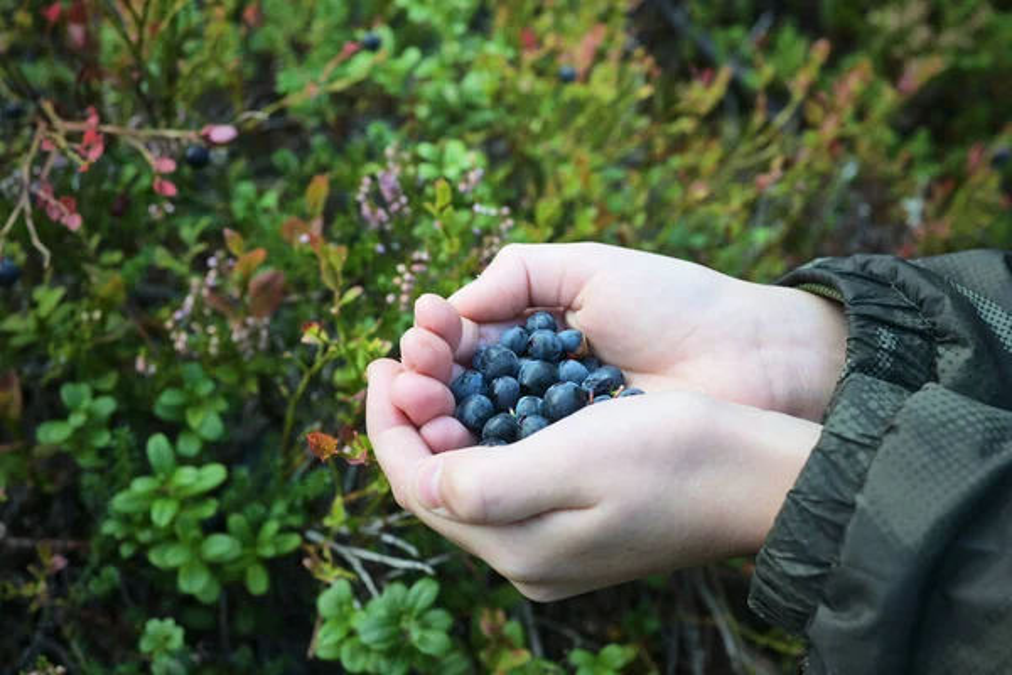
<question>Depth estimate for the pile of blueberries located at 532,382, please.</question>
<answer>40.6 cm</answer>
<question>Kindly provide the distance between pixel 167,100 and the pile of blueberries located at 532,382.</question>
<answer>19.7 cm</answer>
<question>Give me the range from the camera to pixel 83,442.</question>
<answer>44.0 cm</answer>
